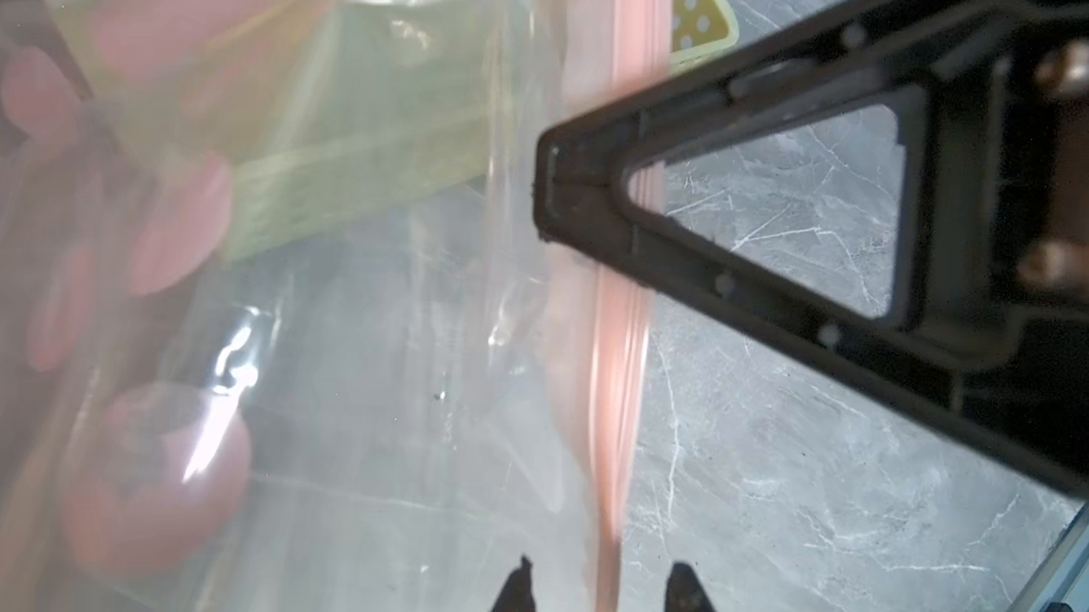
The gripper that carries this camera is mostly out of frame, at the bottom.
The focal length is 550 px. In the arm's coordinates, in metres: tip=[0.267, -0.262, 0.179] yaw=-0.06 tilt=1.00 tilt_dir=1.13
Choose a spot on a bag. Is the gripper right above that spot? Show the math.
Bag: pixel (366, 347)
Going straight down, the gripper lands at: (404, 571)
Gap right in the image ≈ -0.029 m
Gap up in the image ≈ 0.085 m
Image right, in the arm's axes = (cos(yaw), sin(yaw)) = (cos(-0.06), sin(-0.06)) = (0.998, -0.060)
Image up, in the arm's axes = (-sin(yaw), cos(yaw)) = (0.060, 0.998)
Move = gap right × image right + gap up × image up = -0.029 × (0.998, -0.060) + 0.085 × (0.060, 0.998) = (-0.024, 0.087) m
Target = tip + move = (0.267, -0.262) + (-0.024, 0.087) = (0.243, -0.175) m
Length of the move = √((-0.024)² + 0.087²) = 0.090 m
Lined up (within 0.02 m)? 0.090 ≥ 0.02, so no
